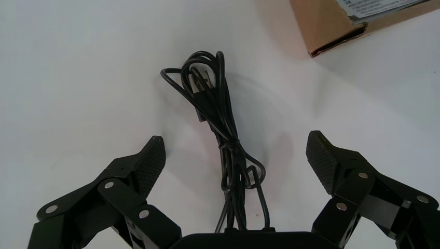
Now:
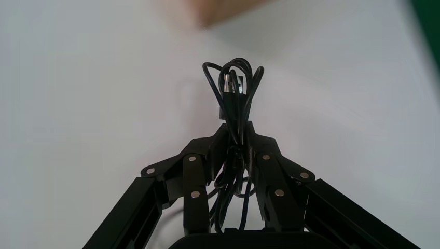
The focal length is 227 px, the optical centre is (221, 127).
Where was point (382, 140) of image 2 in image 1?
out of view
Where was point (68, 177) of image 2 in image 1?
[176, 210]
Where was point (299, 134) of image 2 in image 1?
[419, 184]
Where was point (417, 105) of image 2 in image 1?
out of view
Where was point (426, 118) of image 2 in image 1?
out of view
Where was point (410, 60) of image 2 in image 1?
out of view
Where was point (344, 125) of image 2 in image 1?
out of view
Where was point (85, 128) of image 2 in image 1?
[199, 157]
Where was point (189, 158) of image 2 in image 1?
on the gripper
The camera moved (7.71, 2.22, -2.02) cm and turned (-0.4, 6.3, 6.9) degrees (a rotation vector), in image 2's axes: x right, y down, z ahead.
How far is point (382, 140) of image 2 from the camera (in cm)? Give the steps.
Match in image 1: out of view, so can't triangulate
Depth by eye ≈ 28.5 cm
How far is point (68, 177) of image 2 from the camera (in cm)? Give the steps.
Match in image 1: (176, 210)
Lens distortion: small
Corrected for the turn = (176, 210) rotated by (0.4, -6.3, -6.9) degrees = (160, 217)
Parallax in x = 160 - 68 = 92 px
Pixels from centre = 160 - 221 = -61 px
Depth = (focal length * move right - pixels from centre * move ahead) / parallax = (227 * 7.71 - (-61) * (-2.02)) / 92 = (1750.17 - 123.22) / 92 = 1626.95 / 92 = 17.7 cm
